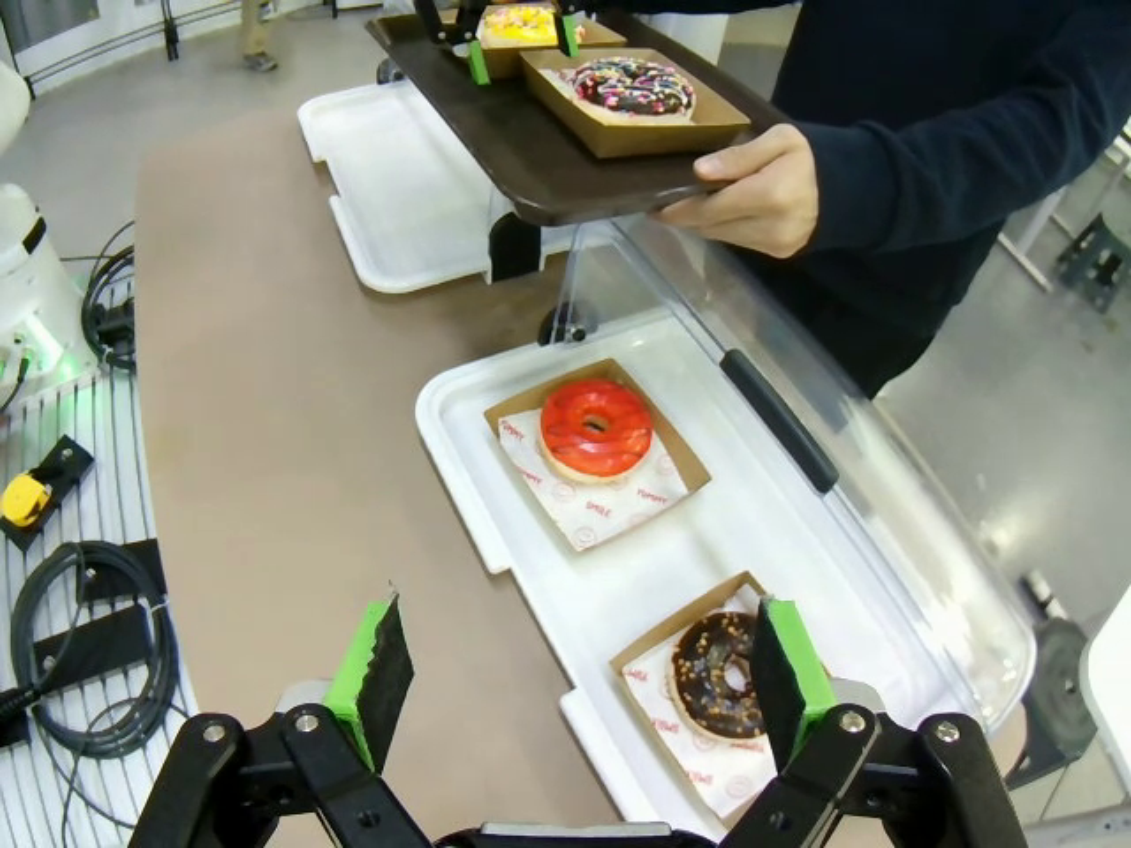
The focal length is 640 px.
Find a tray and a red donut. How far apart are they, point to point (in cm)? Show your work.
Tray: at (555, 184), depth ≈ 37.3 cm
Red donut: at (594, 419), depth ≈ 50.8 cm
Gap in the image plane ≈ 14.4 cm
Depth gap = 50.8 - 37.3 = 13.5 cm
Total distance = √(gap in the image plane² + depth gap²) = √(14.4² + 13.5²) = 19.7 cm
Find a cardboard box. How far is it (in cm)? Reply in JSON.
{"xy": [716, 122], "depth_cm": 41.1}
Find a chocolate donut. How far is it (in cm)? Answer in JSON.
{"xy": [720, 711], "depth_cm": 39.2}
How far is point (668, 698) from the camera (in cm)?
40.8
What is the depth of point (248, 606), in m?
0.425
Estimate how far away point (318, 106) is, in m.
0.778
